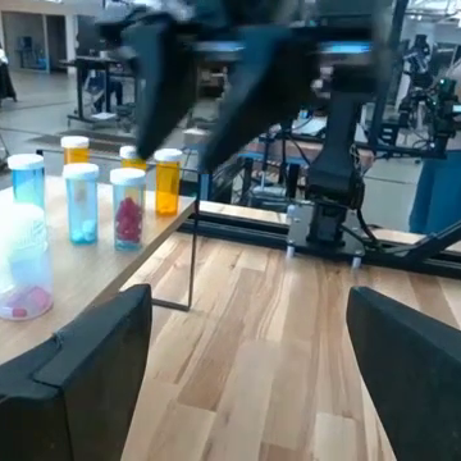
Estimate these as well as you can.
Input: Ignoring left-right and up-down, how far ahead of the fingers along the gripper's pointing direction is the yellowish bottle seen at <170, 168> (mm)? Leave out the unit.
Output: 299
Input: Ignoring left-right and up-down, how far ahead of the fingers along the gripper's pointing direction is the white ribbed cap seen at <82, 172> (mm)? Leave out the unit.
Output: 219
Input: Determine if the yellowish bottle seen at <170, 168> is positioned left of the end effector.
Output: Yes
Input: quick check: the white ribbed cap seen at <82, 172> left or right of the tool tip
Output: left
